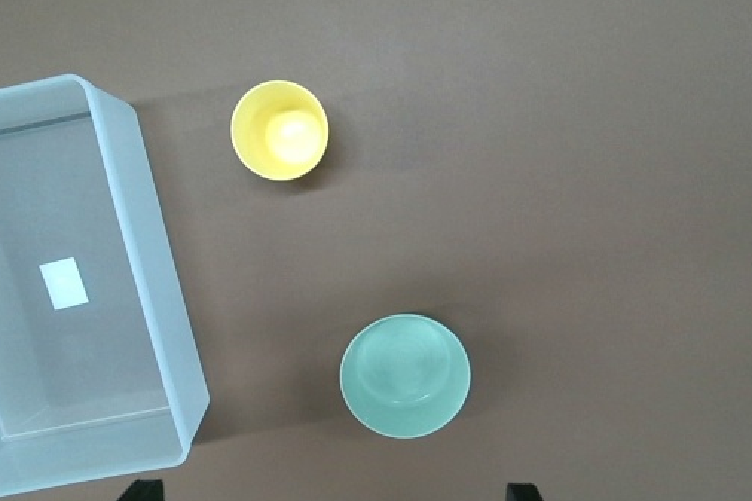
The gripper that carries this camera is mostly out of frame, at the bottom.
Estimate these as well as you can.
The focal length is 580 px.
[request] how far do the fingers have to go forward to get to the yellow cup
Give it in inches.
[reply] 14.8
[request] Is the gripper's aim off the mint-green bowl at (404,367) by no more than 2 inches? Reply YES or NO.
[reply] NO
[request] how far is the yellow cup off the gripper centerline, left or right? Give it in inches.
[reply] left: 3.1
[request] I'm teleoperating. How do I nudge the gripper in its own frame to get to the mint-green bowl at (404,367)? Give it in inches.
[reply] right: 1.6, down: 2.7, forward: 16.1
